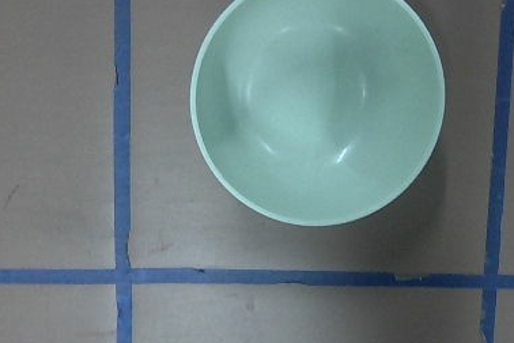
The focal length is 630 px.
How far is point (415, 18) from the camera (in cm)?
33.8
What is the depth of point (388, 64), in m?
0.38
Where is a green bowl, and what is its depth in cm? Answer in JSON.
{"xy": [317, 95], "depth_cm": 39.4}
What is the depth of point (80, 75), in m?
0.40
